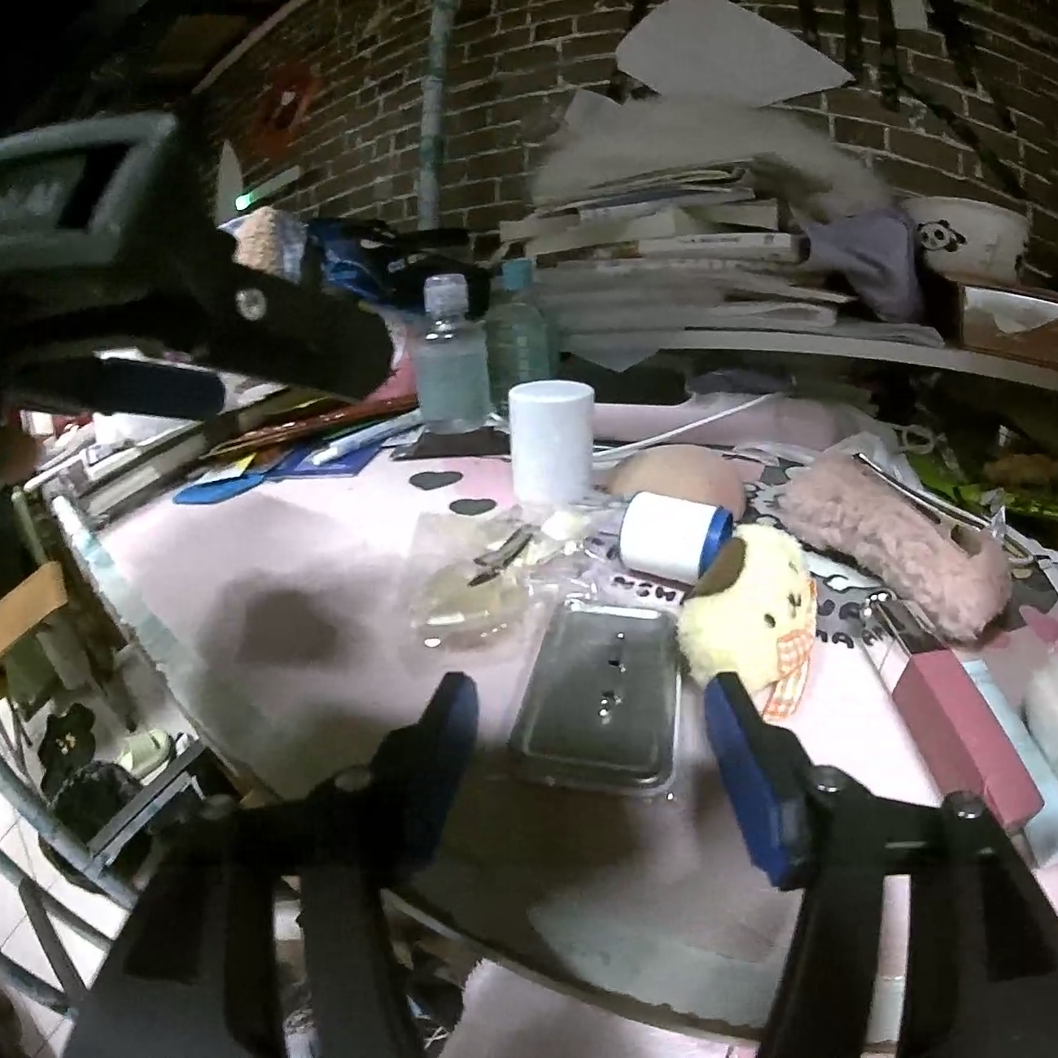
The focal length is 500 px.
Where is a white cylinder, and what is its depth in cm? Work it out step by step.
Location: (551, 444)
Opposite edges: (510, 449), (592, 449)
Span in the image = 592 - 510 = 82 px
Physical span: about 3.8 cm
Depth = focal length * physical span / span in the image = 500 * 3.8 / 82 = 23.2 cm
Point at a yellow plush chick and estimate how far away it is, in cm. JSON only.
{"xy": [757, 619], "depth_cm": 12.1}
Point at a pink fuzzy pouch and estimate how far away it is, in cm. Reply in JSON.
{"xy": [895, 542], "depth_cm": 16.2}
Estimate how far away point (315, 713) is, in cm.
12.3
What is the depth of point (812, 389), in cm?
32.3
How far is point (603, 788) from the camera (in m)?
0.11
